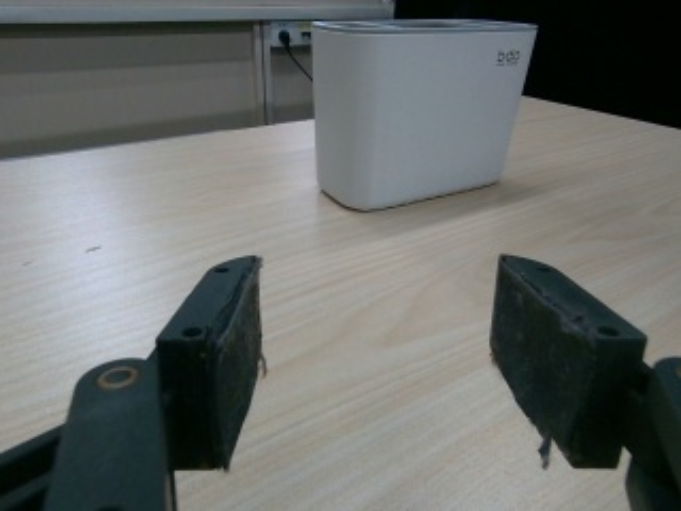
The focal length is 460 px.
Which object lies further away from the lens, the spot at (281, 267) or the spot at (364, 388)?
=> spot at (281, 267)
Is the spot at (260, 24) nearer the camera than the spot at (124, 439), or is it the reverse?
=> spot at (124, 439)
Find the real distance, not the image one, between the spot at (394, 305) and the spot at (124, 439). (in millimetres) Number only.
=> 176
Report the depth value at the spot at (394, 305). (in millimetres) Number only.
=> 223
